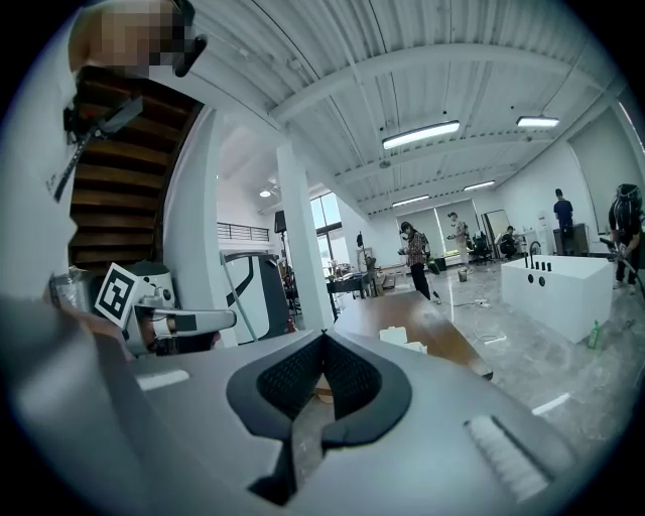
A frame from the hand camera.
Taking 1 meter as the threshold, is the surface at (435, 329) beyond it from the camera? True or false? False
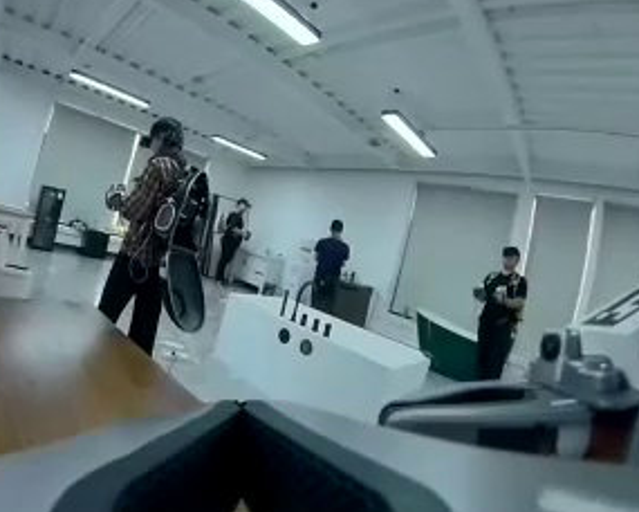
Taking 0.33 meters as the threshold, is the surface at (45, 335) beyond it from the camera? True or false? True
